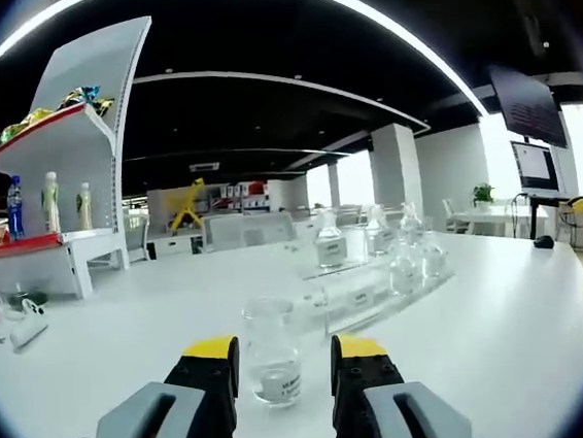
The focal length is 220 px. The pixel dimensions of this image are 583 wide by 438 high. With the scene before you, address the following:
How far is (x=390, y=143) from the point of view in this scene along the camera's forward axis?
4068mm

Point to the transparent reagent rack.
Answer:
(375, 289)

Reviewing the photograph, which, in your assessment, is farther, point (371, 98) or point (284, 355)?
point (371, 98)

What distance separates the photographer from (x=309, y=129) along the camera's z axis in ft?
14.38

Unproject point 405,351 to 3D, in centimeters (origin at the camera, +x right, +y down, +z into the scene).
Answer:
(12.6, 14.2, 18.1)

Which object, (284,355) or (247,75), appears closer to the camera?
(284,355)

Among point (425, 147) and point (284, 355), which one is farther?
point (425, 147)

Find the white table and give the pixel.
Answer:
(504, 319)

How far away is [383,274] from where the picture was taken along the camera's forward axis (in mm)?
300

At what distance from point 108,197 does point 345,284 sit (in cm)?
84.3

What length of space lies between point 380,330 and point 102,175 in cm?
95.5

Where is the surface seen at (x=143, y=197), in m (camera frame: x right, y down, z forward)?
(-3.781, -0.606, 4.653)

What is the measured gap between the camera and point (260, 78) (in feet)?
8.19

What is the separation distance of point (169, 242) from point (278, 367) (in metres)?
2.25

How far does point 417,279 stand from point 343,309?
164mm

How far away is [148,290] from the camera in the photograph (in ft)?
1.43

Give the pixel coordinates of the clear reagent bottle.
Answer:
(272, 352)

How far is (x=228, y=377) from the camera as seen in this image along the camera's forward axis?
64 millimetres

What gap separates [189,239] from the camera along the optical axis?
82.86 inches

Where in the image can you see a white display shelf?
(61, 186)

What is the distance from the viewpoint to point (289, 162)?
570.9 centimetres
